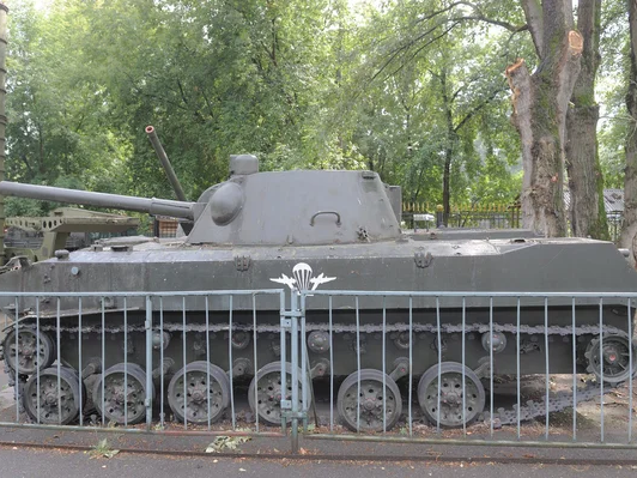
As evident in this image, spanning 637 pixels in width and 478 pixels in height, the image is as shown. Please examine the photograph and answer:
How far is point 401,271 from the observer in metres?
5.74

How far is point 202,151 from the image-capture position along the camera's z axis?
1969cm

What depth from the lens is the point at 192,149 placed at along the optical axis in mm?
19699

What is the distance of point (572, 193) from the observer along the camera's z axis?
14279 mm

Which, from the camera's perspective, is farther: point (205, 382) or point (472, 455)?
point (205, 382)

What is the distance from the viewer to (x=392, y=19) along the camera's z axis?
15.5 metres

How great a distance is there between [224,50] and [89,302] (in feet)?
45.9

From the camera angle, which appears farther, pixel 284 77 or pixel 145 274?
pixel 284 77

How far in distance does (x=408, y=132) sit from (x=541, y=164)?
18.1 metres

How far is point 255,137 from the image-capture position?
1768 centimetres

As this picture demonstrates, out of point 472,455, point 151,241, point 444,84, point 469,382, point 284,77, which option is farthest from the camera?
point 444,84

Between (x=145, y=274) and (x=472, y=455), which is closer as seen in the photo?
(x=472, y=455)

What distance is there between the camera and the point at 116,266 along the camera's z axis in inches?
234

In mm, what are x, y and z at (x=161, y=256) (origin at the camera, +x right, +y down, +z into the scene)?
(-1616, 184, 6009)

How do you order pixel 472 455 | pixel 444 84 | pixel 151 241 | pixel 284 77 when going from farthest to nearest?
pixel 444 84 > pixel 284 77 > pixel 151 241 > pixel 472 455

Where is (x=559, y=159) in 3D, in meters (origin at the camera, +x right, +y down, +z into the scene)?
(4.24, -1.39, 10.47)

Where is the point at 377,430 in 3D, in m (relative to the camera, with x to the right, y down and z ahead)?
(0.56, 1.82, 5.62)

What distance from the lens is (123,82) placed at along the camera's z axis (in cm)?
1890

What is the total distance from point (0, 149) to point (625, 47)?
59.5ft

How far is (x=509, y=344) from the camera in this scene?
6.07 metres

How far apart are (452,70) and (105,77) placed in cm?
1434

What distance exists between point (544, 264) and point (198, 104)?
15.9 m

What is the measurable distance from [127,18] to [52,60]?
5.51 metres
